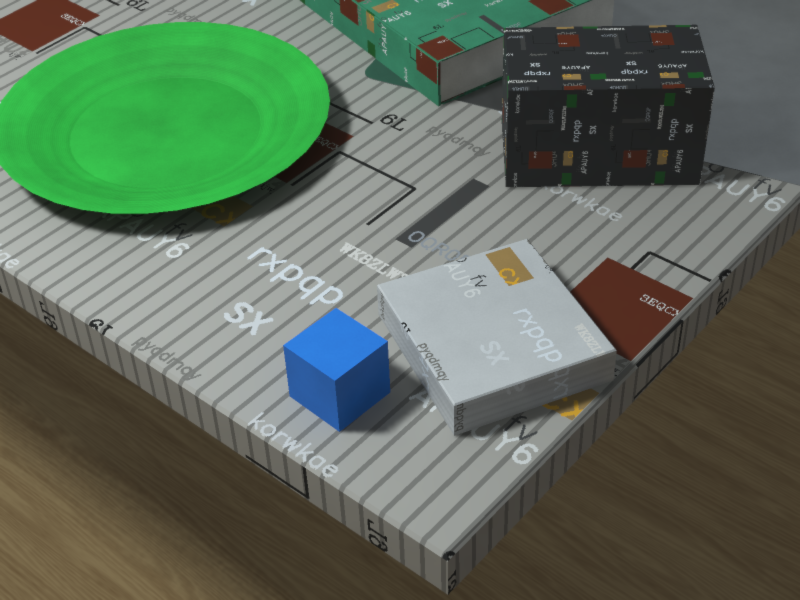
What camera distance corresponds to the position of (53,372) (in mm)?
1657

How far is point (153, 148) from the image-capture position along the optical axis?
834mm

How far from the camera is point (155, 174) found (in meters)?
0.813

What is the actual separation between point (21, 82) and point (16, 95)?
1.4 cm

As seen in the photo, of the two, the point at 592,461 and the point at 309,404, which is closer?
the point at 309,404

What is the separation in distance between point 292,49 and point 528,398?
1.123 feet

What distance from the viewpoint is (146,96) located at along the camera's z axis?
878 millimetres

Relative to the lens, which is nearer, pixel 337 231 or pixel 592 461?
pixel 337 231

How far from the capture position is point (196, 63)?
898 mm

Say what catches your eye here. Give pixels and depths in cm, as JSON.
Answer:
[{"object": "box", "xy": [605, 105], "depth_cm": 75.7}, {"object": "plate", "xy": [161, 117], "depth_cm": 85.9}]

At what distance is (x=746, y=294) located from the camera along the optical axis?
172.4cm

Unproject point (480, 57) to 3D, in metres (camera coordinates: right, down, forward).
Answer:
(0.053, -0.158, 0.865)

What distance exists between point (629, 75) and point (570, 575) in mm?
775

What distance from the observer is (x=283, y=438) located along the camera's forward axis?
2.149 feet

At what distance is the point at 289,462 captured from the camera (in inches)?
25.65

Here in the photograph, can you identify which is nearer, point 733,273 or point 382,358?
point 382,358

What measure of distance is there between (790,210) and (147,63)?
17.00 inches

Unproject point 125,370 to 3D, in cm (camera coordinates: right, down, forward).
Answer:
(-15.0, 3.9, 72.4)
